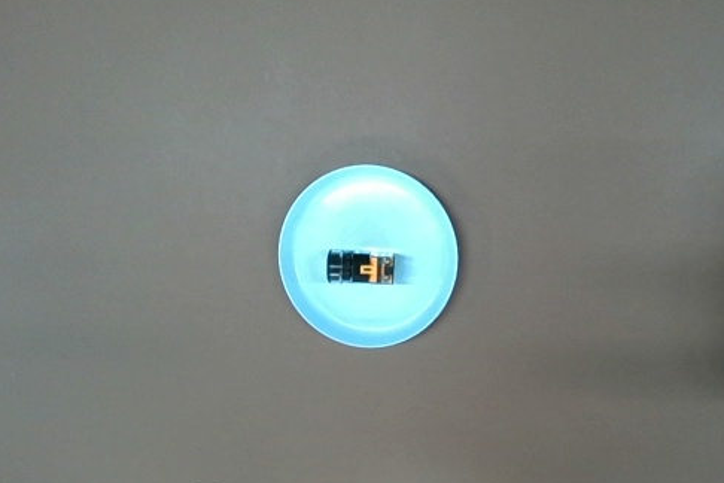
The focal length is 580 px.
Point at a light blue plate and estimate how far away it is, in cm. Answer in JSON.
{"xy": [359, 206], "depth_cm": 58.6}
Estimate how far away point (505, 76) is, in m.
0.55
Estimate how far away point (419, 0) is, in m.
0.55
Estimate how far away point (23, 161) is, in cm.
62.4
